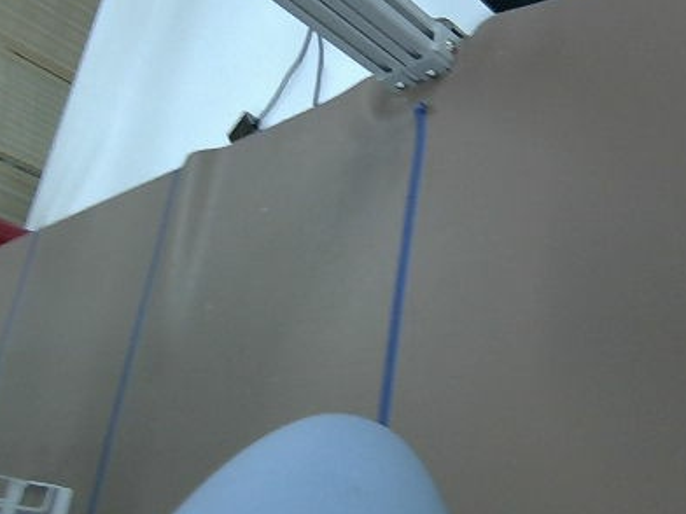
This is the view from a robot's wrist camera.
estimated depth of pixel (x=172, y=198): 961 mm.
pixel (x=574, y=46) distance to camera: 557 mm.
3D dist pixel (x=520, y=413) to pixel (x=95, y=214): 816 mm.
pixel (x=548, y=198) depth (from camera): 524 mm.
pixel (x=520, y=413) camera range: 478 mm.
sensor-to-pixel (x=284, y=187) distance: 784 mm.
